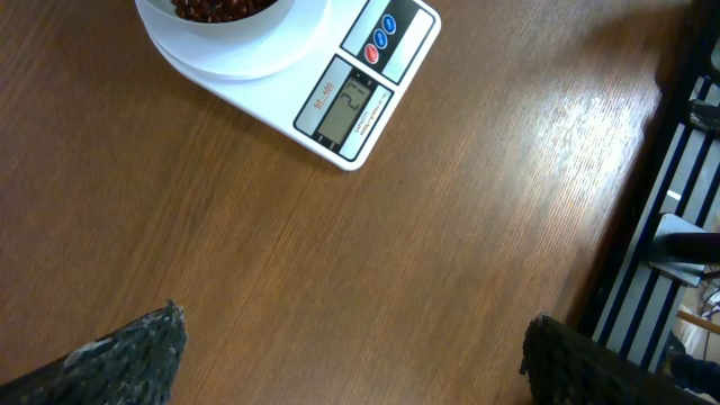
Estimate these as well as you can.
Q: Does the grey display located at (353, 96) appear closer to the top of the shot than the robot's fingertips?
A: Yes.
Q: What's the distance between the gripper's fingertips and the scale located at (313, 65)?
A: About 23.6 centimetres.
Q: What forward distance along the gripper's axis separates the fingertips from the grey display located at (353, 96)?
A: Around 22.5 centimetres to go.
